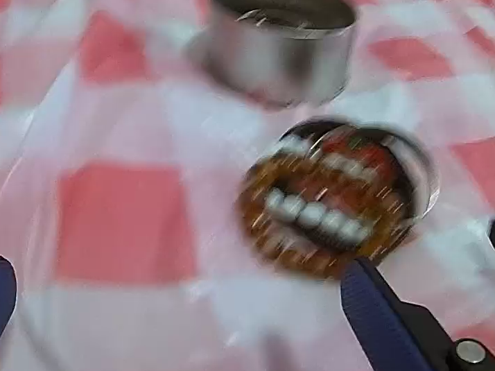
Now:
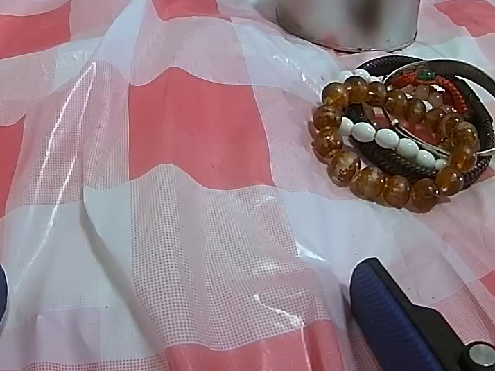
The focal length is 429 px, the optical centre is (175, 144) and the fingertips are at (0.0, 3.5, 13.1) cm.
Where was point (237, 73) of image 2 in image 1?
[164, 152]
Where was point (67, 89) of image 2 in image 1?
[0, 177]
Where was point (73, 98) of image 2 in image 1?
[7, 188]
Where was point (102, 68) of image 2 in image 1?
[31, 157]
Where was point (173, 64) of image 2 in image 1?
[101, 151]
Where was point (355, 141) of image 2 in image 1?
[279, 221]
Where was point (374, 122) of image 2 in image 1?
[299, 197]
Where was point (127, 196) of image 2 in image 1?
[62, 299]
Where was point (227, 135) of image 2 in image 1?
[156, 226]
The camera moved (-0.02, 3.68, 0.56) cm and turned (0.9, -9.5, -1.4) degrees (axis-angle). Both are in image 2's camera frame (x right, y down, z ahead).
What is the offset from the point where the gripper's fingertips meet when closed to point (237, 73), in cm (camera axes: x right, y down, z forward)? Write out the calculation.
Match in image 1: (164, 152)
Lens distortion: small
Without the rotation = (164, 152) rotated by (-0.9, 9.5, 1.4) degrees = (235, 159)
Shift in y = 159 - 73 = 86 px
Pixels from centre = 159 - 144 = 15 px
Depth = (focal length * move down - pixels from centre * move ahead) / shift = (429 * 3.68 - 15 * 0.56) / 86 = (1578.72 - 8.4) / 86 = 1570.32 / 86 = 18.3 cm
Right of the camera = (x - centre x) * depth / focal length = (237 - 175) * 18.3 / 429 = 2.6 cm
Down from the camera = (y - centre y) * depth / focal length = (73 - 144) * 18.3 / 429 = -3.0 cm
Offset = (right, down, depth) - fingertips = (2.6, -3.0, 18.3) - (0.0, 3.5, 13.1) = (2.6, -6.5, 5.2) cm
If I closed now, would that point be between the fingertips? no
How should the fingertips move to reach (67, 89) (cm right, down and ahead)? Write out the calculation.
Match in image 1: (0, 177)
Lens distortion: noticeable, but triangulation still works here
Without the rotation = (0, 177) rotated by (-0.9, 9.5, 1.4) degrees = (77, 179)
Shift in y = 179 - 89 = 90 px
Pixels from centre = 179 - 144 = 35 px
Depth = (focal length * move down - pixels from centre * move ahead) / shift = (429 * 3.68 - 35 * 0.56) / 90 = (1578.72 - 19.6) / 90 = 1559.12 / 90 = 17.3 cm
Right of the camera: about -4.5 cm
Down from the camera: about -2.3 cm
Offset = (right, down, depth) - fingertips = (-4.5, -2.3, 17.3) - (0.0, 3.5, 13.1) = (-4.5, -5.8, 4.2) cm
If I closed now, would that point be between the fingertips? no
